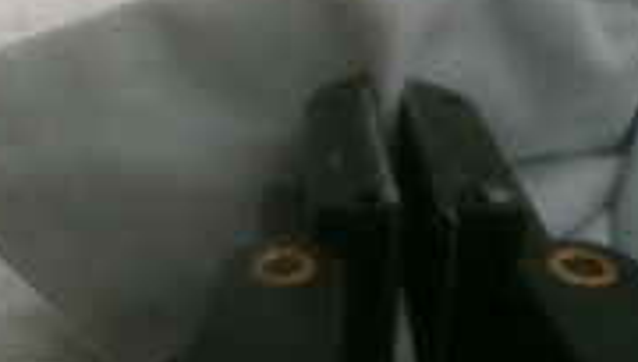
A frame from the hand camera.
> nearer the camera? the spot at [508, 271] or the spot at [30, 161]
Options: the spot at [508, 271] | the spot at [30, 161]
the spot at [508, 271]
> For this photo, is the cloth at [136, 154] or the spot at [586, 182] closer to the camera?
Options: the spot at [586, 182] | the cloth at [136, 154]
the cloth at [136, 154]
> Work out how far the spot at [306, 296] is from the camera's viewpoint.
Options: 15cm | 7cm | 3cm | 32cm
7cm
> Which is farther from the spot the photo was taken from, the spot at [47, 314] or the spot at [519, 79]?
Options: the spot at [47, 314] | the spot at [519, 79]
the spot at [519, 79]
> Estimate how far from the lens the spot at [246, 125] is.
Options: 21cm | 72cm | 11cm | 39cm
11cm
